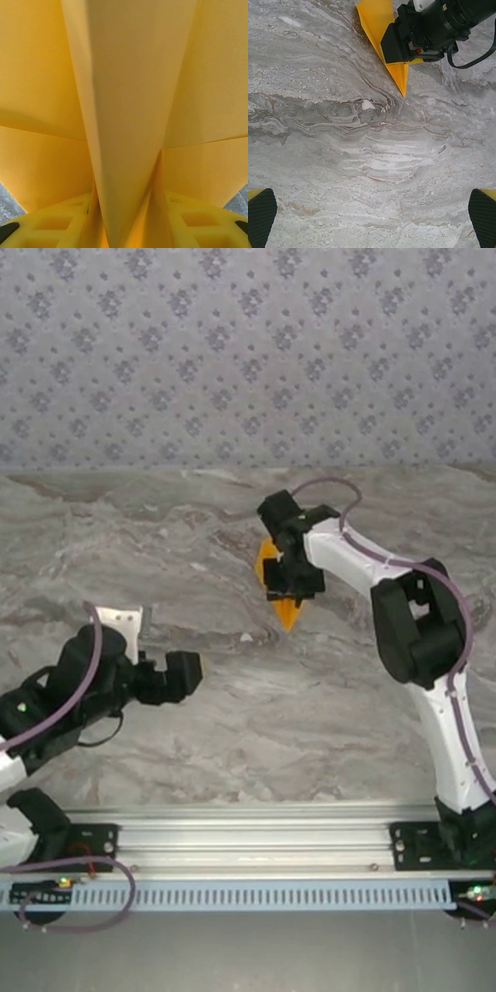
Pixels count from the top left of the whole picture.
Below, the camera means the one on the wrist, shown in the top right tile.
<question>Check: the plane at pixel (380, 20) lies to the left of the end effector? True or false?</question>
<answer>False.</answer>
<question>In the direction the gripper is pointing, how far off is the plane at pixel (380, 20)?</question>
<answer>That'd be 32.9 centimeters.</answer>
